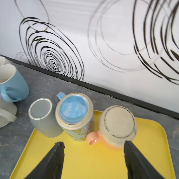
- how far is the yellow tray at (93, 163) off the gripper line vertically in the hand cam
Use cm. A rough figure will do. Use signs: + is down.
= +19
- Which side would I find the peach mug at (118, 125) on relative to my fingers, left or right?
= right
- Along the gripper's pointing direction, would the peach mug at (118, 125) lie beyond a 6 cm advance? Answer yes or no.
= Yes
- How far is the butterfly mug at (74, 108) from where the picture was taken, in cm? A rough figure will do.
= 22
